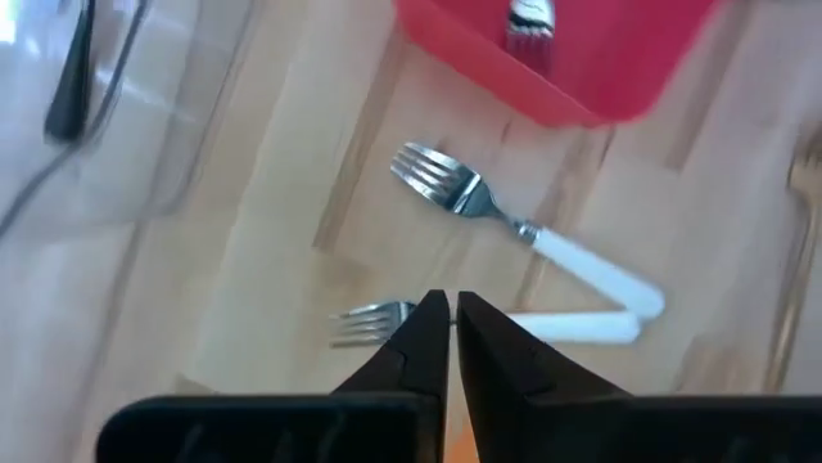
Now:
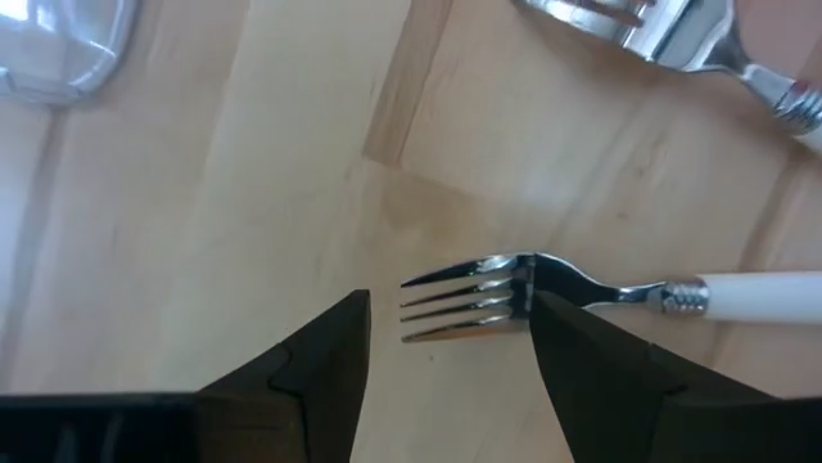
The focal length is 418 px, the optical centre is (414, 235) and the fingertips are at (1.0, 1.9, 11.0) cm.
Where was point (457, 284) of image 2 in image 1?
[366, 317]
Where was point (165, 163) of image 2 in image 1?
[202, 250]
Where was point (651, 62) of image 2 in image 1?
[459, 211]
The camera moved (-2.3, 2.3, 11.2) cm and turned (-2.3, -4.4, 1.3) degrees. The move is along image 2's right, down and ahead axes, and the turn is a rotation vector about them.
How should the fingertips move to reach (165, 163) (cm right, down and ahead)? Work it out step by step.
Same point in image 1: (202, 250)
Lens distortion: small
Without the rotation = (202, 250) rotated by (2.3, 4.4, -1.3) degrees = (241, 237)
Parallax in x = 241 - 165 = 76 px
Pixels from centre = 241 - 414 = -173 px
Depth = (focal length · move right - pixels from centre · move ahead) / parallax = (418 · (-2.3) - (-173) · 11.2) / 76 = (-961.4 - (-1937.6)) / 76 = 976.2 / 76 = 12.8 cm
Right of the camera = (x - centre x) · depth / focal length = (165 - 414) · 12.8 / 418 = -7.6 cm
Down from the camera = (y - centre y) · depth / focal length = (163 - 235) · 12.8 / 418 = -2.2 cm
From the fingertips = (right, down, depth) - fingertips = (-7.6, -2.2, 12.8) - (1.0, 1.9, 11.0) = (-8.6, -4.1, 1.8) cm
If I closed now, would that point be between the fingertips? no
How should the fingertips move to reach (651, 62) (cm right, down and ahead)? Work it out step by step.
Same point in image 1: (459, 211)
Lens distortion: small
Without the rotation = (459, 211) rotated by (2.3, 4.4, -1.3) degrees = (491, 192)
Parallax in x = 491 - 651 = -160 px
Pixels from centre = 491 - 414 = 77 px
Depth = (focal length · move right - pixels from centre · move ahead) / parallax = (418 · (-2.3) - 77 · 11.2) / (-160) = (-961.4 - 862.4) / (-160) = -1823.8 / (-160) = 11.4 cm
Right of the camera ≈ 6.6 cm
Down from the camera ≈ -4.8 cm
From the fingertips = (right, down, depth) - fingertips = (6.6, -4.8, 11.4) - (1.0, 1.9, 11.0) = (5.6, -6.7, 0.4) cm
If I closed now, would that point be between the fingertips? no
